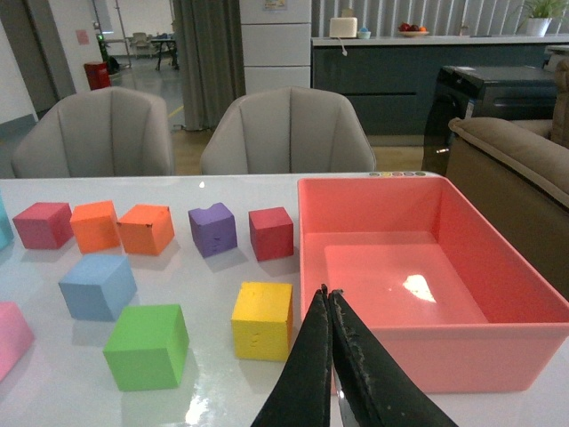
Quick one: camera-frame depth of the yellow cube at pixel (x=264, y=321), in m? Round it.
It's roughly 0.36 m from the lens.
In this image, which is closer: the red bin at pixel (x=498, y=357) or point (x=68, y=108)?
The red bin at pixel (x=498, y=357) is the nearer one.
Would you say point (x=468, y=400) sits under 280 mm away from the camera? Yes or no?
no
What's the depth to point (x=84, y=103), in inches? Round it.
Looks like 40 in.
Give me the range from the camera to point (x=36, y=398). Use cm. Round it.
Looks like 36 cm.
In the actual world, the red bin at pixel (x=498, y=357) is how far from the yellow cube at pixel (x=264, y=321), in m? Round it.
Roughly 0.22 m.
